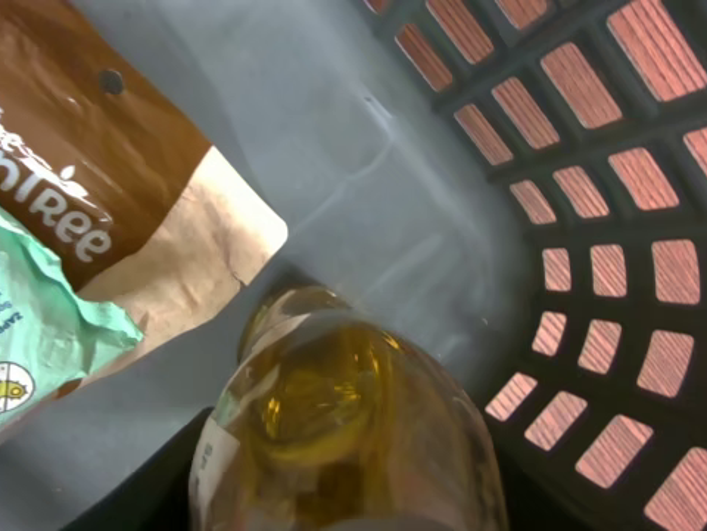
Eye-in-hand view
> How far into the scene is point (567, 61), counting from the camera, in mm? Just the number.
130
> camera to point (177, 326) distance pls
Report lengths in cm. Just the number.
16.9
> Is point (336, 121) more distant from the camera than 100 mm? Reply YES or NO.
YES
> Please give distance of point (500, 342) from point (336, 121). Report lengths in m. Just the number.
0.112
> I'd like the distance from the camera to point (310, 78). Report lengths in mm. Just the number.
185
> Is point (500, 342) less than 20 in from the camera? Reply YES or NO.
YES
